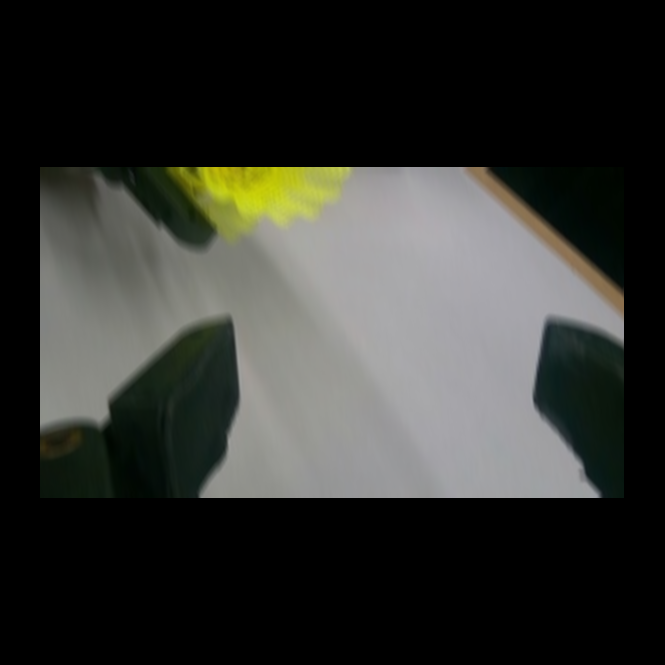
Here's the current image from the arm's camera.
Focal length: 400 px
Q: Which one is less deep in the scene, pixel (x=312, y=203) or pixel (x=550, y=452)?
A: Pixel (x=312, y=203).
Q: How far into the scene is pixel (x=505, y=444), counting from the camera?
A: 23.9cm.
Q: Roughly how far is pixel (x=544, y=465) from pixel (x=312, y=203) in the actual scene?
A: 20.3cm.
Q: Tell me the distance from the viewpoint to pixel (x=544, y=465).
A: 23.8cm.
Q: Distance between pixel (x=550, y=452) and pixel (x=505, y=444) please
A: 3.3cm.
